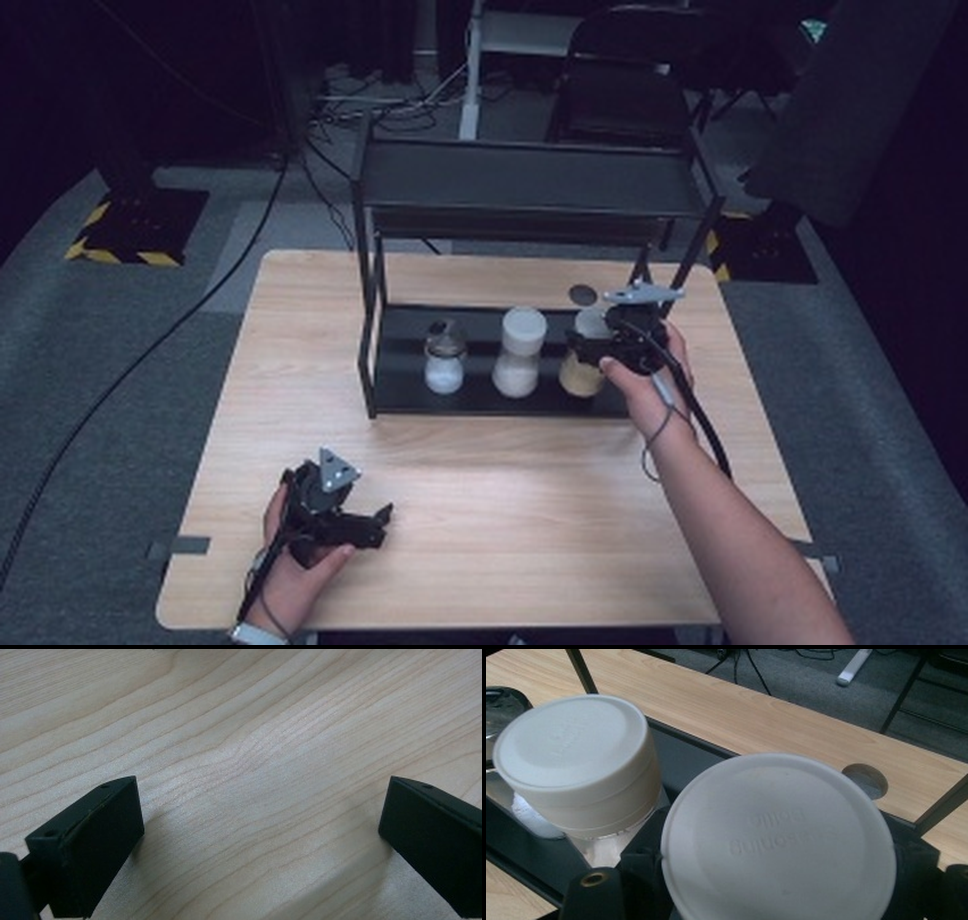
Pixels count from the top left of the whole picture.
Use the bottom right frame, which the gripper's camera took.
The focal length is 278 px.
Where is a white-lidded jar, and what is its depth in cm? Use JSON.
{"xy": [779, 853], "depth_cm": 7.2}
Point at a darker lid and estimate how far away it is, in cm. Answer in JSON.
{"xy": [490, 711], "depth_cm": 16.1}
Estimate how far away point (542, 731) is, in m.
0.108
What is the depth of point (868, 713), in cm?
142.3
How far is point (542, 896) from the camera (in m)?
0.208
